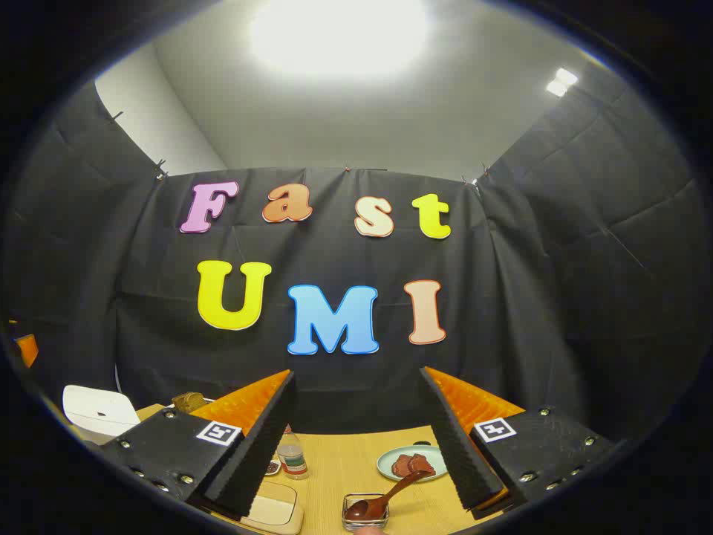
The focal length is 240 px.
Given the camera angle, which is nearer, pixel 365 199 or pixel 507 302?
pixel 507 302

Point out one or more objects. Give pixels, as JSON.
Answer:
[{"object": "wooden spoon", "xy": [379, 504]}, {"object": "plate", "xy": [388, 463]}]

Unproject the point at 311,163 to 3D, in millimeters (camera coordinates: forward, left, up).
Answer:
(2761, 572, 1526)

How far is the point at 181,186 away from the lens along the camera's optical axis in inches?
40.84

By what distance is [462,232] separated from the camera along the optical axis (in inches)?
45.36

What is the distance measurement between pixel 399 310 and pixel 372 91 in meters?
2.107

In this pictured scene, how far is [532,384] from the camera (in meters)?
0.607

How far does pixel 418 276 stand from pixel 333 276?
38.2 centimetres

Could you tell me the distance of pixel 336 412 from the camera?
794 millimetres

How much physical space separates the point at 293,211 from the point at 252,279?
0.416m

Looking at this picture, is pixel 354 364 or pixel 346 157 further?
pixel 346 157

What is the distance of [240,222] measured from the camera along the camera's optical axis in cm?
102.0

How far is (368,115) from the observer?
6.298ft

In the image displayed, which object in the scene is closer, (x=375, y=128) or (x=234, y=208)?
(x=234, y=208)

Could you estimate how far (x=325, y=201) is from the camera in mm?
1137

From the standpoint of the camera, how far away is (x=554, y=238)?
695 millimetres

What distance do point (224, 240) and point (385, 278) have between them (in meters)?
0.759

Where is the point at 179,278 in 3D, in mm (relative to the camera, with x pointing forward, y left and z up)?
(856, 798, -51)
